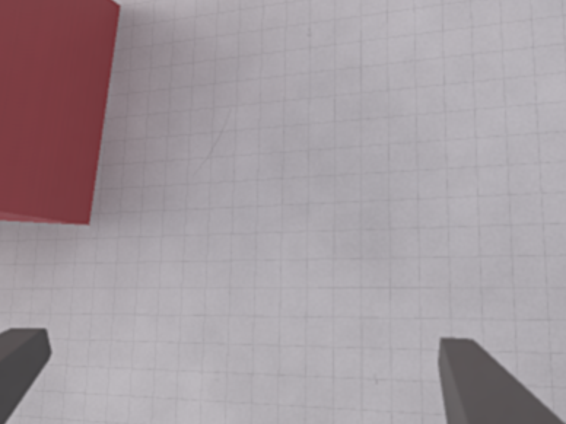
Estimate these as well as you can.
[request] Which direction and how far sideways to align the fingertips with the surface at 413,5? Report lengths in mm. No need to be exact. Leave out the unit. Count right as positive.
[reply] 36
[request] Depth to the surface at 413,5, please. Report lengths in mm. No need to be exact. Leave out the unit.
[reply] 177
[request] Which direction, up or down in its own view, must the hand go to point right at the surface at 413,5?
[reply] up
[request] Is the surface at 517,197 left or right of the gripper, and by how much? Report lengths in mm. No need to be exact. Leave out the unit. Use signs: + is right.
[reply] 66
